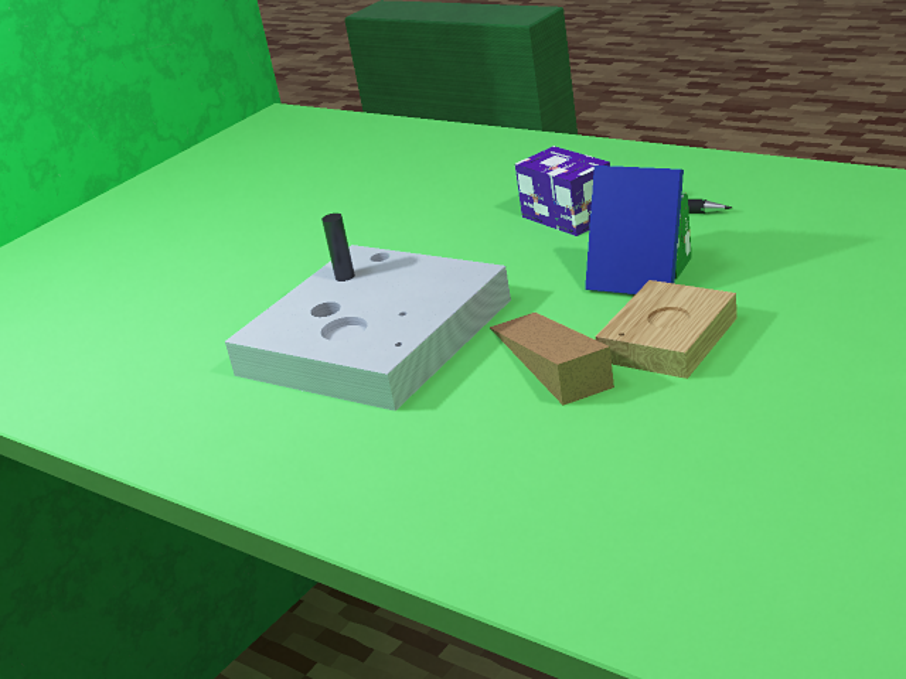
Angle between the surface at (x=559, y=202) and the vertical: 0 degrees
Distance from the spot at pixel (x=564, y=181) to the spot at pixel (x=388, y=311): 0.264 metres
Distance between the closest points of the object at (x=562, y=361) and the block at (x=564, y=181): 0.161 metres
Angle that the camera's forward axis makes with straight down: 61 degrees
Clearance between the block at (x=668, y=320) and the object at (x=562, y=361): 0.008 metres
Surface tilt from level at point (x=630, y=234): 64 degrees
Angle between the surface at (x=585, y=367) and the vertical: 0 degrees
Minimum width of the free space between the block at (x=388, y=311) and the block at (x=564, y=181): 0.143 metres
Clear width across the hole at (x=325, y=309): 0.029 metres
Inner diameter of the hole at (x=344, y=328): 0.044 metres
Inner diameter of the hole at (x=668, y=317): 0.037 metres
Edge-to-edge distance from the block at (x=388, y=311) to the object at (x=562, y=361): 0.006 metres
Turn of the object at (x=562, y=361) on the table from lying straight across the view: 69 degrees
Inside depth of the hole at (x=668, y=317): 0.004 metres
